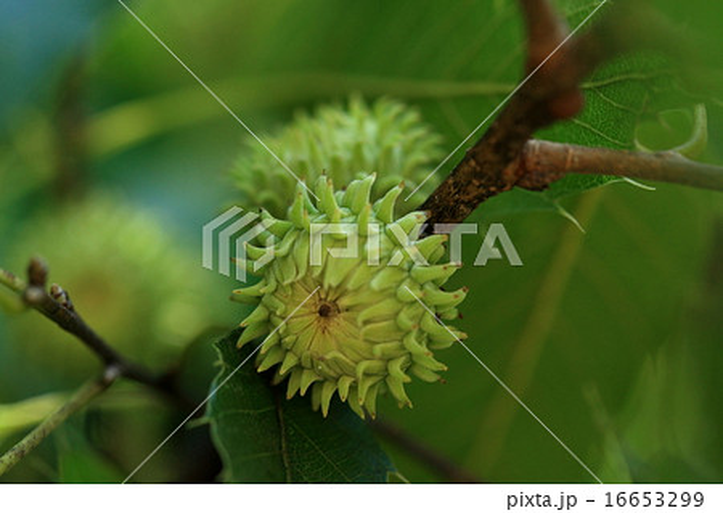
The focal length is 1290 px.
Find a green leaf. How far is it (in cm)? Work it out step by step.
Position in the image: (285, 431)
Opposite edges: (214, 396), (386, 481)
Apparent size = sqrt((386 - 214)^2 + (481 - 396)^2) = 192 px
True size: about 2.1 cm
Depth = focal length * true size / apparent size = 1290 * 2.1 / 192 = 14.1 cm
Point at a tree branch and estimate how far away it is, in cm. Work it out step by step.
Position in the image: (74, 322)
Opposite edges: (2, 270), (172, 394)
Apparent size = sqrt((172 - 2)^2 + (394 - 270)^2) = 210 px
True size: about 2.3 cm
Depth = focal length * true size / apparent size = 1290 * 2.3 / 210 = 14.1 cm
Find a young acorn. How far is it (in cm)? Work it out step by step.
Position in the image: (349, 298)
Opposite edges: (317, 182), (375, 414)
Apparent size = sqrt((375 - 317)^2 + (414 - 182)^2) = 239 px
True size: about 2.5 cm
Depth = focal length * true size / apparent size = 1290 * 2.5 / 239 = 13.5 cm
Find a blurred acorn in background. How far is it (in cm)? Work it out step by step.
Position in the image: (343, 153)
Opposite edges: (233, 171), (439, 139)
Apparent size = sqrt((439 - 233)^2 + (171 - 139)^2) = 208 px
True size: about 2.7 cm
Depth = focal length * true size / apparent size = 1290 * 2.7 / 208 = 16.7 cm
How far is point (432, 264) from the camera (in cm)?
13.9
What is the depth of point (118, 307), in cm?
19.9
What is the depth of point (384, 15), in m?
0.203
